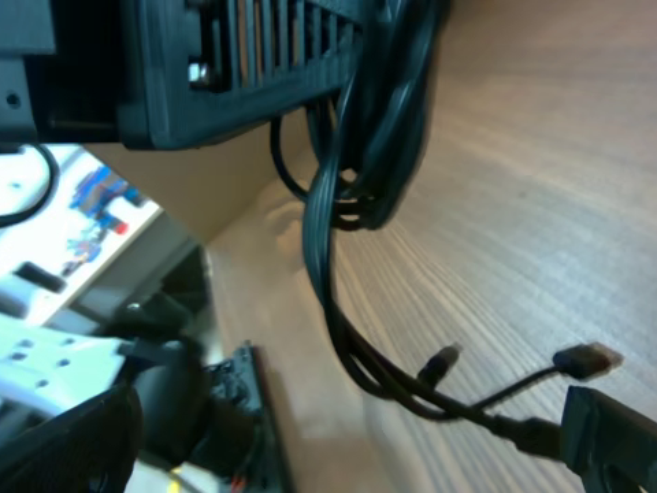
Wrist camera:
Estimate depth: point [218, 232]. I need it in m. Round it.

0.91 meters

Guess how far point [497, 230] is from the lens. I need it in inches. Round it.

16 inches

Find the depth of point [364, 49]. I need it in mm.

131 millimeters

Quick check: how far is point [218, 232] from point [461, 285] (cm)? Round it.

61 centimeters

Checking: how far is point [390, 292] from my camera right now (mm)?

463 millimeters

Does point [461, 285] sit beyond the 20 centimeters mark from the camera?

yes

